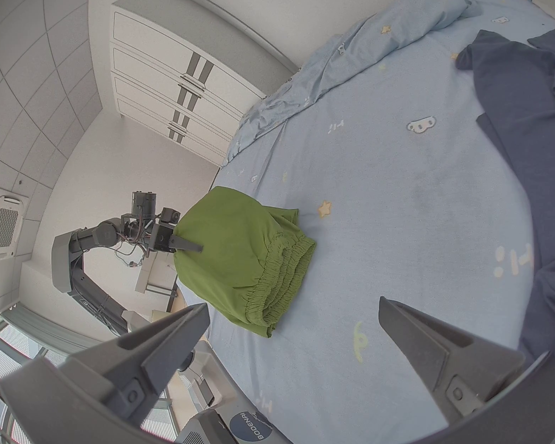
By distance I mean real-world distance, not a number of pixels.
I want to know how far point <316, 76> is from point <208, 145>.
Around 76.2 inches.

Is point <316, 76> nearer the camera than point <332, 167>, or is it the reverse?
Point <332, 167>.

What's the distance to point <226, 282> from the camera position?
Around 12.2 inches.

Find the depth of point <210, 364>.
Around 17.1 inches.

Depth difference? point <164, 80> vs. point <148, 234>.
Around 34.4 inches.

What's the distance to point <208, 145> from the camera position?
Around 84.8 inches.

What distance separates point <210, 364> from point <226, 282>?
Around 13.3 inches.

